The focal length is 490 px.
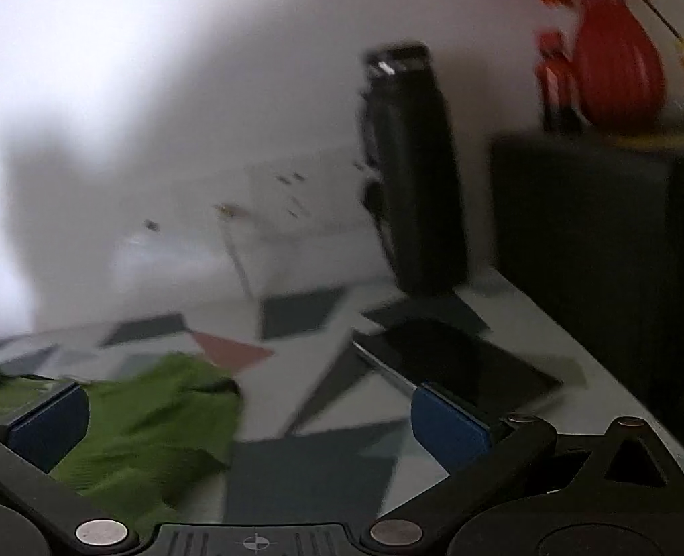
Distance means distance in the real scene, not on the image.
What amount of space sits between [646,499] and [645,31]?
1.716 feet

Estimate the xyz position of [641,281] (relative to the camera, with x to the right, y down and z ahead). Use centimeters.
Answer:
(21.0, 0.3, 30.3)

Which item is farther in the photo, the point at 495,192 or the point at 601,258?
the point at 495,192

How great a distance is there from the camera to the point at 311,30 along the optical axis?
0.52m

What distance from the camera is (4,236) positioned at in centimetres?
55.3

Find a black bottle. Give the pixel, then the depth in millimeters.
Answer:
[414, 169], 482 millimeters

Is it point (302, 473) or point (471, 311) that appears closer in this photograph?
point (302, 473)

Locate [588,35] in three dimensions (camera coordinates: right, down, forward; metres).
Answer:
(0.270, -0.245, 0.436)

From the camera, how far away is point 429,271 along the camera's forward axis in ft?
1.66

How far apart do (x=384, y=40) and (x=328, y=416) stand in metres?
0.41

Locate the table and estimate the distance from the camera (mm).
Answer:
(307, 477), 271 mm

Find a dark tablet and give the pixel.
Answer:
(461, 363)

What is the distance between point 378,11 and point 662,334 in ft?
1.43

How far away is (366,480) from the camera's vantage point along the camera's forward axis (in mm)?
260

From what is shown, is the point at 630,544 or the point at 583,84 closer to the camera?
the point at 630,544

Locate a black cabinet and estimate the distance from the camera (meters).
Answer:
[662, 256], 0.276 meters

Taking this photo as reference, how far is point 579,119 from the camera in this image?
45.2 cm

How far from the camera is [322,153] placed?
55.5cm

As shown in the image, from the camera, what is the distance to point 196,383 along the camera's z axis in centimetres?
38.3

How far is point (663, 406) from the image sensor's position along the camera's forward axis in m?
0.31

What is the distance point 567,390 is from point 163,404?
0.28 metres
